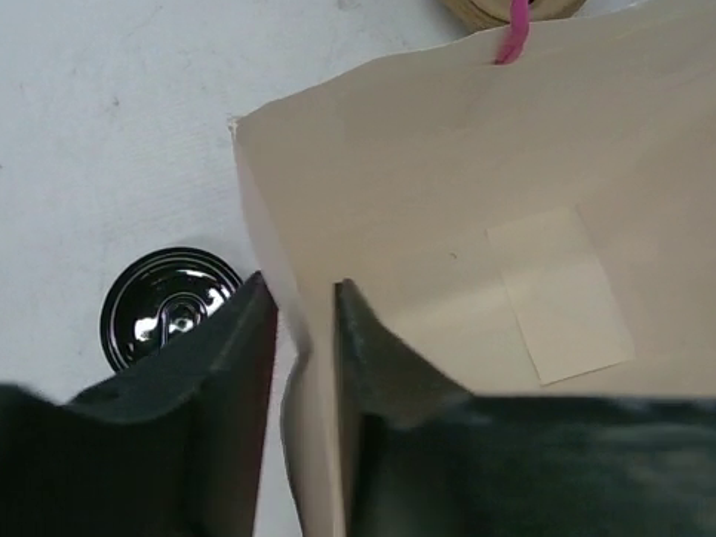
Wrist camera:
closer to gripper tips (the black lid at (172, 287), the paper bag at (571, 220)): the black lid
